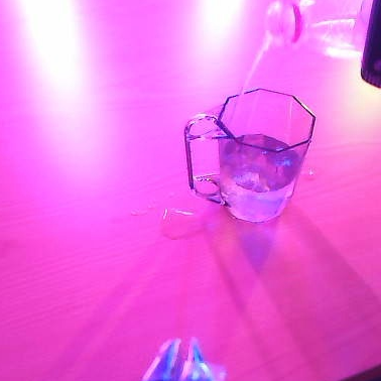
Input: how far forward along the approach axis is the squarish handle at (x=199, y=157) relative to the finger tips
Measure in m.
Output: Roughly 0.369m
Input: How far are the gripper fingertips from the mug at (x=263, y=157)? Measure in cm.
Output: Roughly 27.0cm
